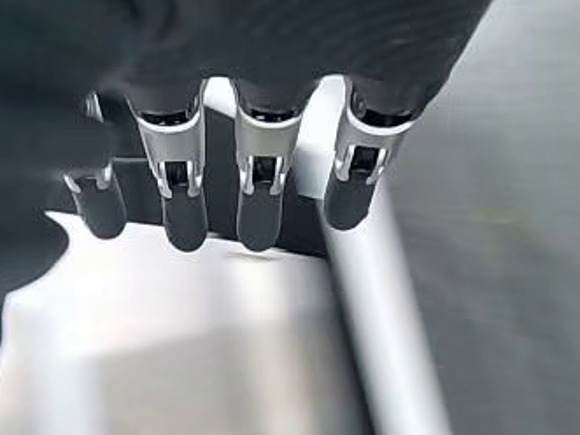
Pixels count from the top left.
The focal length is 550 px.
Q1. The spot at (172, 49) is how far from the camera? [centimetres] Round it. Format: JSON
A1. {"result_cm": 7}

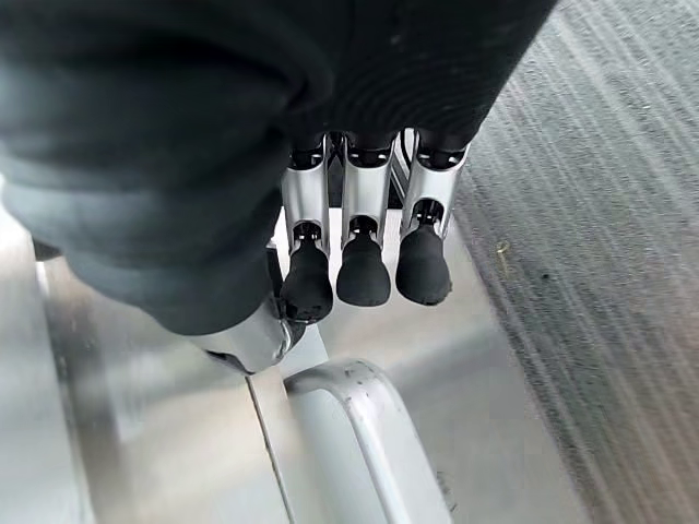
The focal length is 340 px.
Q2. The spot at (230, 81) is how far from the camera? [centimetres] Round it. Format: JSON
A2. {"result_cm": 5}

